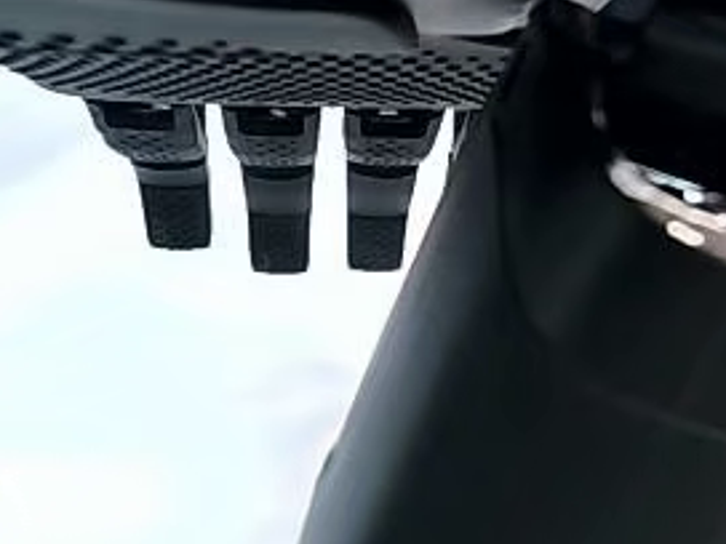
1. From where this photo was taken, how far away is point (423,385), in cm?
~6.8 centimetres.
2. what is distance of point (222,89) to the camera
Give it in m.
~0.086 metres.
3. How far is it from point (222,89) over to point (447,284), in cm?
~3.6 centimetres.
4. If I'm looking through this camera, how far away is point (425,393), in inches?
~2.7 inches.
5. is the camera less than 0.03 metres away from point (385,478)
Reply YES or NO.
NO.
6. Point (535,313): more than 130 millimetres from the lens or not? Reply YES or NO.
NO.
